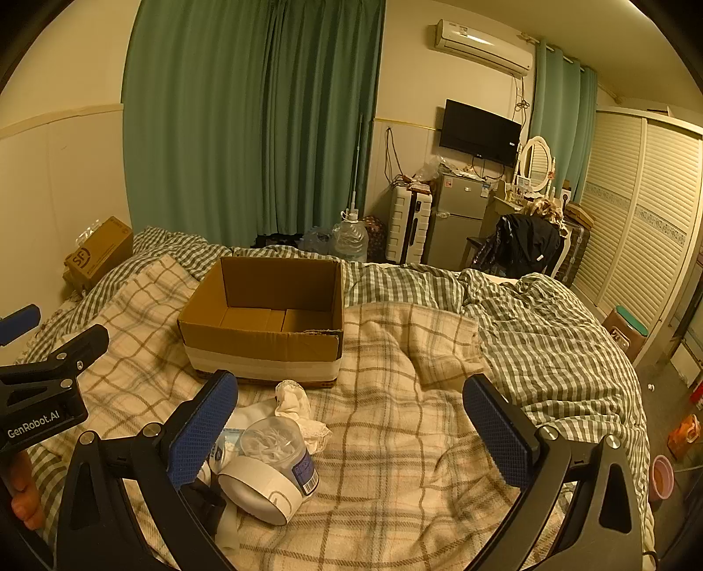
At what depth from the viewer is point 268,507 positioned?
17.8 centimetres

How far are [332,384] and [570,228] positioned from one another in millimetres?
2516

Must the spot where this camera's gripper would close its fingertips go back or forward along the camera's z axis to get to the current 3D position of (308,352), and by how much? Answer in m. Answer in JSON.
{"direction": "forward", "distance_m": 0.199}

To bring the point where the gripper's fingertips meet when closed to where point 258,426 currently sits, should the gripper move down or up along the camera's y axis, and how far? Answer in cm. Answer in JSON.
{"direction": "down", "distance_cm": 10.0}

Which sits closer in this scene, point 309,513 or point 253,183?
point 309,513

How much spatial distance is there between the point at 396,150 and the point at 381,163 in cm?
17.8

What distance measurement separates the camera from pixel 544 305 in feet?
1.71

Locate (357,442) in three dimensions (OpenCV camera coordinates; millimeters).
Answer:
(8, 178, 293)

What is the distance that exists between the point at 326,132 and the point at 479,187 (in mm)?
1308

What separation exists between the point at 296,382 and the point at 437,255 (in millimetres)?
1926

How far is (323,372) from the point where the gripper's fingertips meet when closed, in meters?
0.24

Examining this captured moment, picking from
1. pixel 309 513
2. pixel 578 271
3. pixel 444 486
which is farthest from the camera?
pixel 578 271

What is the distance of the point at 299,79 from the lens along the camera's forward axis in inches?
67.96

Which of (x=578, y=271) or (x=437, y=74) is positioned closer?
(x=437, y=74)

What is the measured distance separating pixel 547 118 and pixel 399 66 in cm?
142.6

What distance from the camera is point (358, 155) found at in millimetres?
2124

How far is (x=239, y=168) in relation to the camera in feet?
5.54

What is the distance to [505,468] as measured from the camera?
6.6 cm

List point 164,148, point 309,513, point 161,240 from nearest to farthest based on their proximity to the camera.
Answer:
point 309,513 < point 161,240 < point 164,148

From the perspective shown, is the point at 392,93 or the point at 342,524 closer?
the point at 342,524

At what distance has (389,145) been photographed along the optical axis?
2.02 m

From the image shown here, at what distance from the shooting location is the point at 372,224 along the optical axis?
6.840 feet

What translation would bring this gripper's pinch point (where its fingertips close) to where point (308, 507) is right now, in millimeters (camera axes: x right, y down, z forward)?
(-46, 187, 89)

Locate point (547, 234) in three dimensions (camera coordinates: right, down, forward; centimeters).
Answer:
(104.8, -32.4, 114.6)

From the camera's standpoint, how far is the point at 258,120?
1820mm

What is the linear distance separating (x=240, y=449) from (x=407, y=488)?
183mm

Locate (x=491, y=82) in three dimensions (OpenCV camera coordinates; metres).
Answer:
(1.236, -1.871, 1.587)
